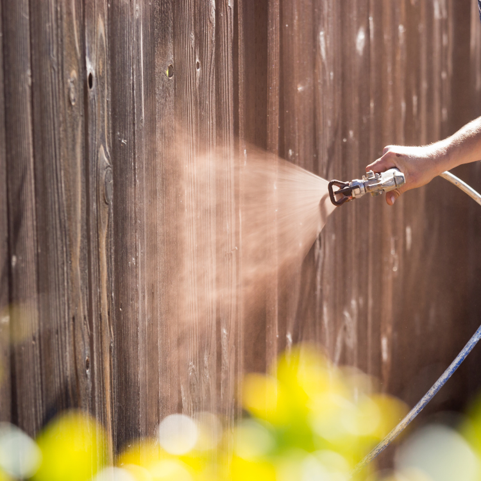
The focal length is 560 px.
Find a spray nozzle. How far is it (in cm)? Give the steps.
Location: (366, 185)
Edges: (329, 195), (403, 176)
Apparent size = sqrt((403 - 329)^2 + (195 - 176)^2) = 76 px
True size: about 14.5 cm
Depth = focal length * true size / apparent size = 560 * 14.5 / 76 = 106.8 cm
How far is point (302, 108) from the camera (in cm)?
131.2
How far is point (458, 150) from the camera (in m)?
1.146
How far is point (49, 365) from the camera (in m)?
0.889
